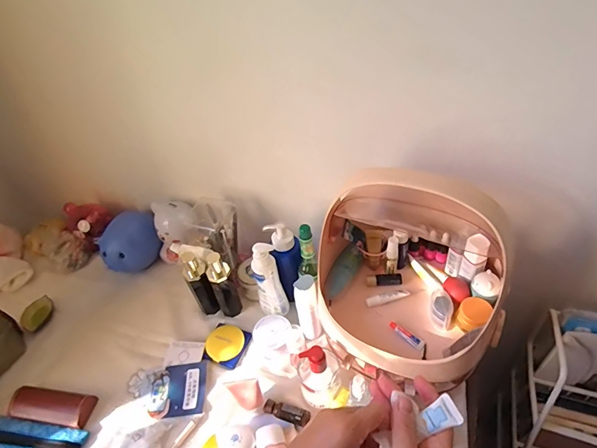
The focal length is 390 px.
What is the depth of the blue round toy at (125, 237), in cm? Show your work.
Endpoints: (96, 242), (162, 242)
Real span ≈ 16.5 cm
Span in the image = 162 − 96 = 66 px
Depth = focal length × real span / span in the image = 390 × 16.5 / 66 = 97.5 cm
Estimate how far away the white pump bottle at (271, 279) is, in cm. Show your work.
Endpoints: (258, 242), (279, 315)
Real span ≈ 15.1 cm
Span in the image = √((279 − 258)² + (315 − 242)²) = 76 px
Depth = focal length × real span / span in the image = 390 × 15.1 / 76 = 77.5 cm
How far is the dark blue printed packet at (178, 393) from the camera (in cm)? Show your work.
Endpoints: (181, 364), (181, 417)
Real span ≈ 10.1 cm
Span in the image = 417 − 364 = 53 px
Depth = focal length × real span / span in the image = 390 × 10.1 / 53 = 74.3 cm
